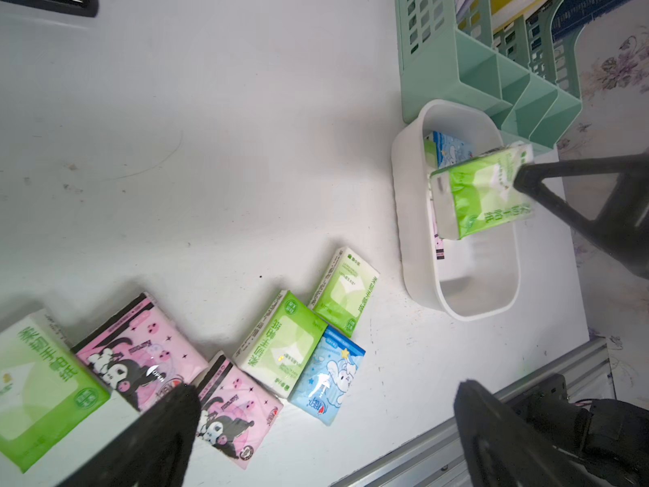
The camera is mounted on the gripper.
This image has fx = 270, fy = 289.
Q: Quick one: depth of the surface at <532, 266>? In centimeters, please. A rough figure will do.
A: 50cm.
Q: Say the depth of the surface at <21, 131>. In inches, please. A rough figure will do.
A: 8in.
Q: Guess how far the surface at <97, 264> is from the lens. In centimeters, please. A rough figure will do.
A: 22cm.
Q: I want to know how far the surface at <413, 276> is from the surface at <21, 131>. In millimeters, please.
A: 373mm.
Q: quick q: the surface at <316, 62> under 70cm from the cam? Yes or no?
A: Yes.
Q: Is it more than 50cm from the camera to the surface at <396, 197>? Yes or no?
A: No.
